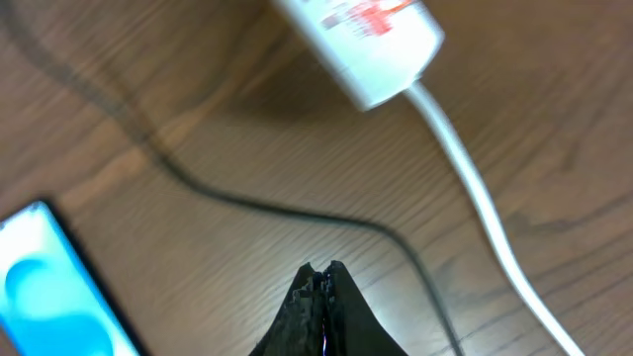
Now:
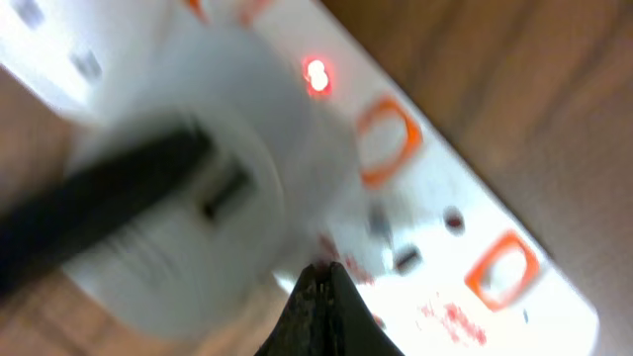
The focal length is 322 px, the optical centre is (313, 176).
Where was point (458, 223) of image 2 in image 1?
out of view
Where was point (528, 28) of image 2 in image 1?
out of view
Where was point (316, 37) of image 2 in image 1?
out of view
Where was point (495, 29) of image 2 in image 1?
out of view
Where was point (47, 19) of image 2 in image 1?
out of view
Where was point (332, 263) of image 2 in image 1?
on the gripper
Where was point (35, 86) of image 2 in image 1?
out of view
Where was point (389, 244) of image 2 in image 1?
out of view
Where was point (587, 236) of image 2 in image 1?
[438, 20]
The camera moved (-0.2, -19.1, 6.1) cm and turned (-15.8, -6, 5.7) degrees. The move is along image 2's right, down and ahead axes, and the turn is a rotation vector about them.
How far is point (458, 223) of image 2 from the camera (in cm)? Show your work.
Same point in image 1: out of view, so can't triangulate
Depth by eye: about 8.9 cm
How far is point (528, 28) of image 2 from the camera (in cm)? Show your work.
Same point in image 1: out of view, so can't triangulate
Depth by eye: about 9.3 cm
